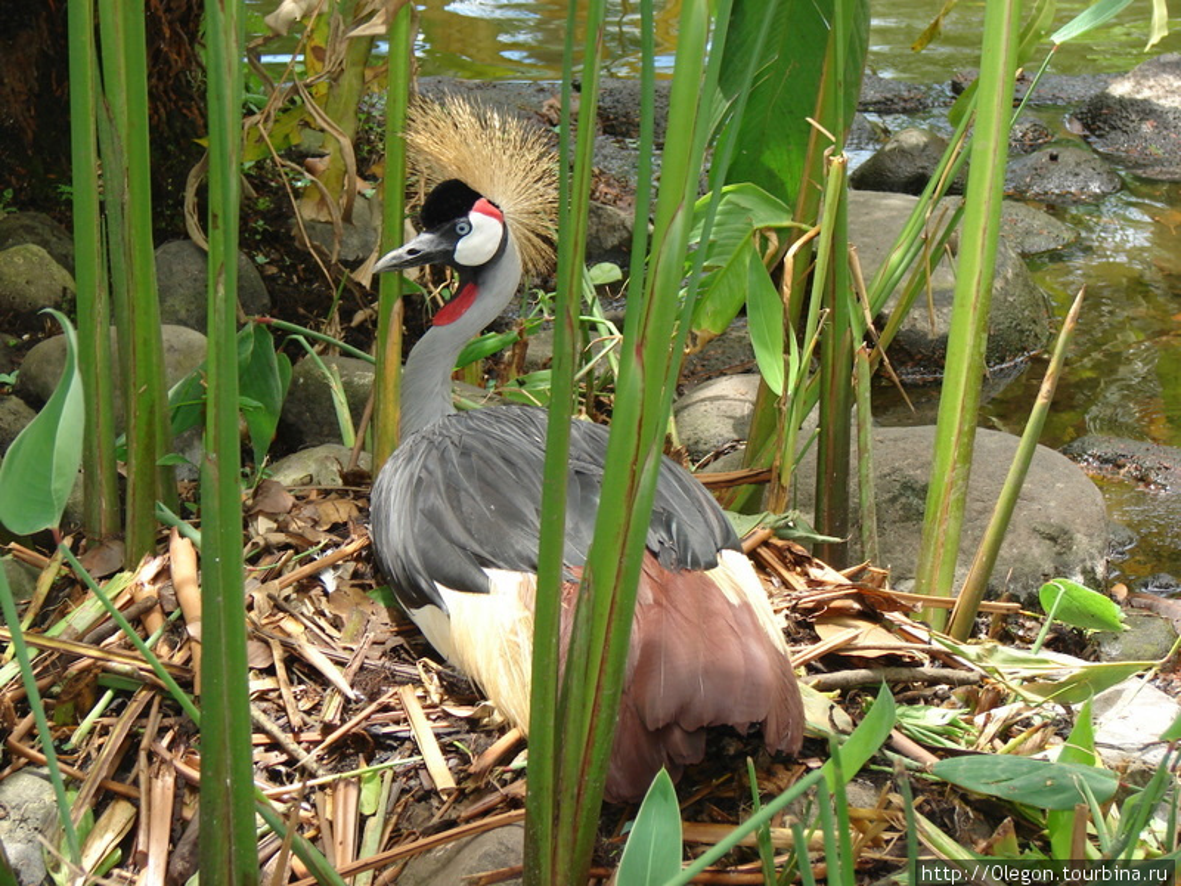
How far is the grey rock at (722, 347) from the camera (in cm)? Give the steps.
Edges: (679, 378), (755, 361)
Physical size ≈ 32.8 cm
Size in the image = √((755 − 679)² + (378 − 361)²) = 78 px
Focal length ≈ 1160 px
Distance from the camera = focal length × physical size ÷ size in the image = 1160 × 32.8 ÷ 78 = 487.8 cm
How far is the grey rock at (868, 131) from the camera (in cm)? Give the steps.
Edges: (848, 133), (890, 133)
Physical size ≈ 26.6 cm
Size in the image = 890 − 848 = 42 px
Distance from the camera = focal length × physical size ÷ size in the image = 1160 × 26.6 ÷ 42 = 734.7 cm
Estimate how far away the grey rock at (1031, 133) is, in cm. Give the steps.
Edges: (1009, 136), (1054, 136)
Physical size ≈ 29.5 cm
Size in the image = 1054 − 1009 = 45 px
Distance from the camera = focal length × physical size ÷ size in the image = 1160 × 29.5 ÷ 45 = 760.4 cm
